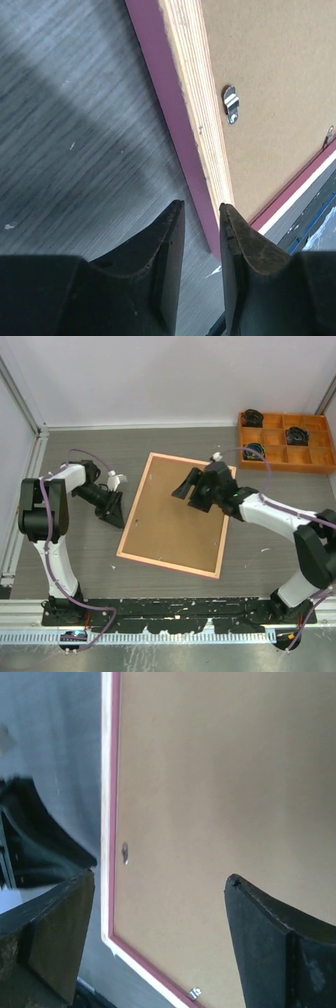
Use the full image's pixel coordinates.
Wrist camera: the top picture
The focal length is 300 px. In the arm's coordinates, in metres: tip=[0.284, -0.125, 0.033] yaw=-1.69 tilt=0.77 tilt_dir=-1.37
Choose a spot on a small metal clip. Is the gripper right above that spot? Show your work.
Small metal clip: pixel (230, 102)
Where the gripper would land: (173, 185)
Gap right in the image ≈ 0.035 m
Gap up in the image ≈ 0.038 m
Image right, in the arm's axes = (cos(yaw), sin(yaw)) = (cos(-1.69), sin(-1.69)) = (-0.119, -0.993)
Image up, in the arm's axes = (-sin(yaw), cos(yaw)) = (0.993, -0.119)
Move = gap right × image right + gap up × image up = 0.035 × (-0.119, -0.993) + 0.038 × (0.993, -0.119) = (0.034, -0.039) m
Target = tip + move = (0.284, -0.125) + (0.034, -0.039) = (0.318, -0.164) m
Length of the move = √(0.034² + (-0.039)²) = 0.052 m
Lined up (within 0.02 m)? 0.052 ≥ 0.02, so no
